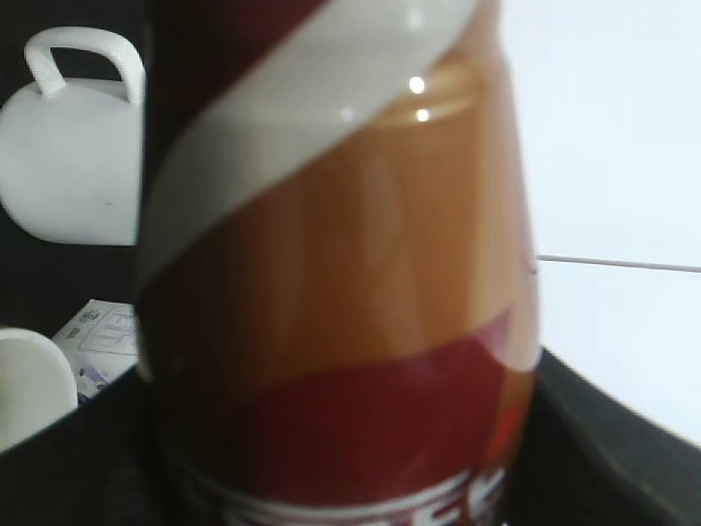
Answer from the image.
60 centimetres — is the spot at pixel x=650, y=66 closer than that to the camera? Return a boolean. True
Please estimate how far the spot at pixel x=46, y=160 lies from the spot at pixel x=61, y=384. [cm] 8.8
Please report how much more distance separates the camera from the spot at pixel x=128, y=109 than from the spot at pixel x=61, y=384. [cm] 3.0
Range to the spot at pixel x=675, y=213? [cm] 26.1
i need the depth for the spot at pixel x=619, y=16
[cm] 24.1
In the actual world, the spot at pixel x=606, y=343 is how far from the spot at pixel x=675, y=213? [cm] 7.3
